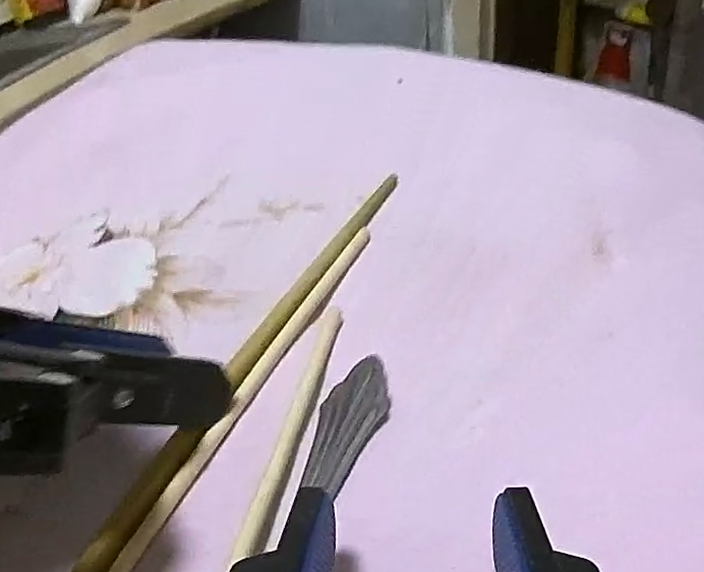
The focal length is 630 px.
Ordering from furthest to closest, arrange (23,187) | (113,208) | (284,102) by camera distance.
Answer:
(284,102), (23,187), (113,208)

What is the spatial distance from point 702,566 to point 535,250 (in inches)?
5.42

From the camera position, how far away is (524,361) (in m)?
0.187

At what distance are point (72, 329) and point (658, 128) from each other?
0.323 meters

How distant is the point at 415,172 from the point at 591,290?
10.9 cm

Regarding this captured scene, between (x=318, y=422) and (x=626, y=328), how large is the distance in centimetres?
10.6

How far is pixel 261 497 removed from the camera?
6.15 inches

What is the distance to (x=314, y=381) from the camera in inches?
7.50

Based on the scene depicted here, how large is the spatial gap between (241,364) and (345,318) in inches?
1.54

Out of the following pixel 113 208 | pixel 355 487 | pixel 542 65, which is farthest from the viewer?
pixel 542 65

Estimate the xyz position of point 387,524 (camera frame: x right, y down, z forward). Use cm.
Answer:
(0.8, 5.9, 14.7)

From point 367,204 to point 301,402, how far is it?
0.112m

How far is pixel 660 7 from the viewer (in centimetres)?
139.7

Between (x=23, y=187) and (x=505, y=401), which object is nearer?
(x=505, y=401)

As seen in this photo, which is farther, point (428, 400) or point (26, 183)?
point (26, 183)

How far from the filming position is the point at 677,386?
172 millimetres

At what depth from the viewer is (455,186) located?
0.275 meters

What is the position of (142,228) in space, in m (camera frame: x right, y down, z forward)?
(-0.094, -0.027, 0.270)

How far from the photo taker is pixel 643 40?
150.5cm

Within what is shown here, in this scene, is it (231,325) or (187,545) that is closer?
(187,545)

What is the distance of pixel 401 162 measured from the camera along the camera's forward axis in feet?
0.972

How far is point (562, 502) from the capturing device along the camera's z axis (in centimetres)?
14.6

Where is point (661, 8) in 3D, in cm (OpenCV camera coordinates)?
(79.5, -75.7, 139.6)
